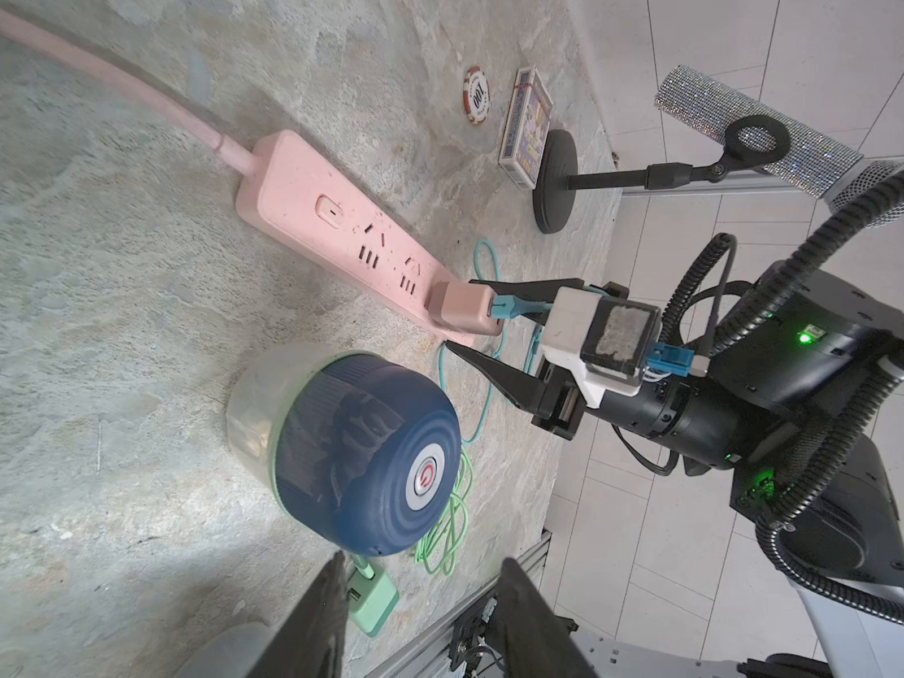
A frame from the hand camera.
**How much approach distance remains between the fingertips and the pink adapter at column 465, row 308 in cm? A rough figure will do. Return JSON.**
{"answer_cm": 19}

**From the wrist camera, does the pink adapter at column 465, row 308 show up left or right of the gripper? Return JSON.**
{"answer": "right"}

